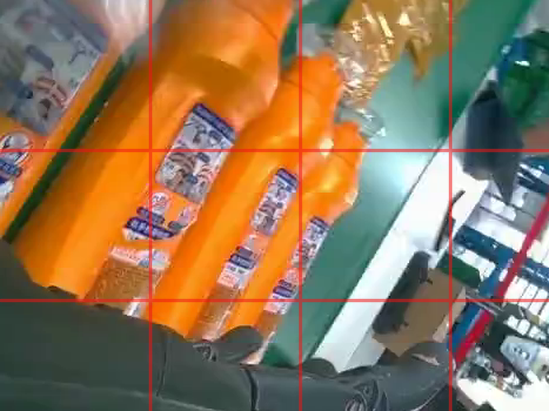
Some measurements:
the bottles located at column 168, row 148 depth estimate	0.287 metres
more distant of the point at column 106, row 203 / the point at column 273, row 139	the point at column 273, row 139
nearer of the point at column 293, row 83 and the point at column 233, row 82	the point at column 233, row 82
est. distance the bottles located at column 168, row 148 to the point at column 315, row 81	0.156 metres
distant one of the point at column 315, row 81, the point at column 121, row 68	the point at column 315, row 81
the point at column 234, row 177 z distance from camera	0.370 metres
